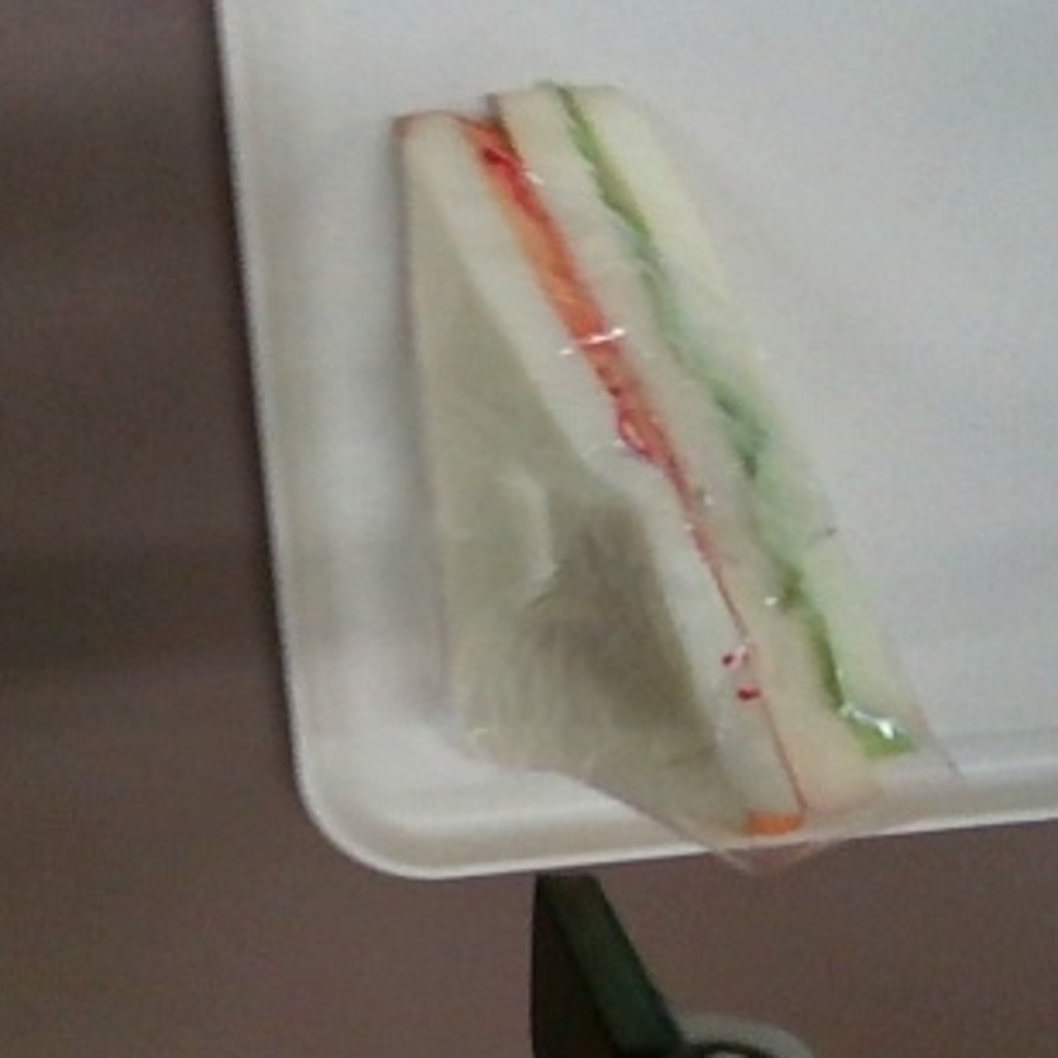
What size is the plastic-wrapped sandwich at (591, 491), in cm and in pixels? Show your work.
True size ~ 15.6 cm
Endpoints: (423, 114), (746, 839)
Apparent size = sqrt((746 - 423)**2 + (839 - 114)**2) = 794 px
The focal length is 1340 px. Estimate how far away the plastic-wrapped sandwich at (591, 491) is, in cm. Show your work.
Depth = focal length * true size / apparent size = 1340 * 15.6 / 794 = 26.3 cm
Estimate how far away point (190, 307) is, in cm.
29.4
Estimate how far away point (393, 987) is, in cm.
35.7
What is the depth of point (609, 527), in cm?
27.4
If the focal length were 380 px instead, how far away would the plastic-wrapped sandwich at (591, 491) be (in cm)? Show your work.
Depth = focal length * true size / apparent size = 380 * 15.6 / 794 = 7.5 cm
